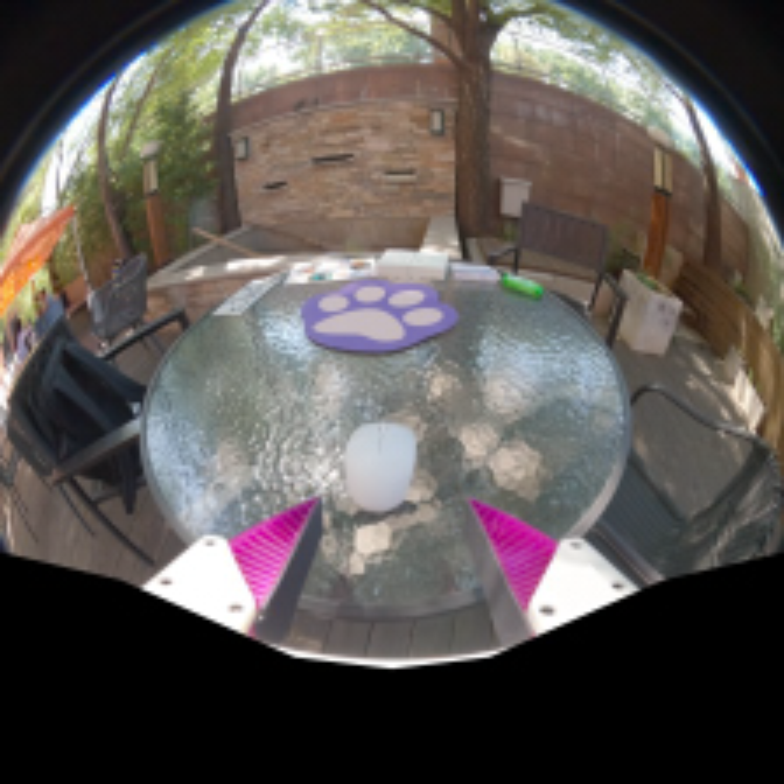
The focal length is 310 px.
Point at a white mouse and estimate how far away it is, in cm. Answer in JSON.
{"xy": [379, 456], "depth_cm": 24.9}
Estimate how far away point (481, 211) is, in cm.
267.9
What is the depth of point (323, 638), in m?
0.70
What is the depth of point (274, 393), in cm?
36.4
